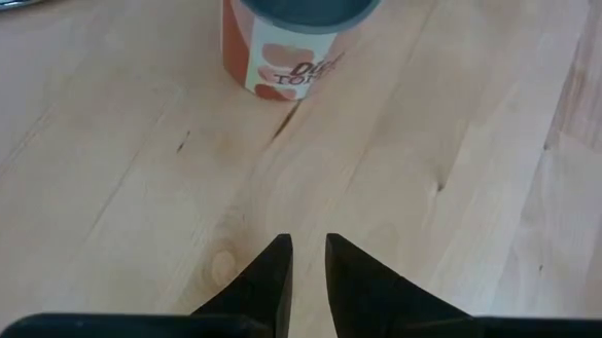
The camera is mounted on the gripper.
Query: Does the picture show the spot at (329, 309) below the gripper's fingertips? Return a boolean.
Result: True.
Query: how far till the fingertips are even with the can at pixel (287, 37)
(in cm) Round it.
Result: Around 3 cm forward.
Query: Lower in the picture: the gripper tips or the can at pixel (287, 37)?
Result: In the picture, the gripper tips appear lower than the can at pixel (287, 37).
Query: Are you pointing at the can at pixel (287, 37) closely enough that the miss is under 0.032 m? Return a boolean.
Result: false
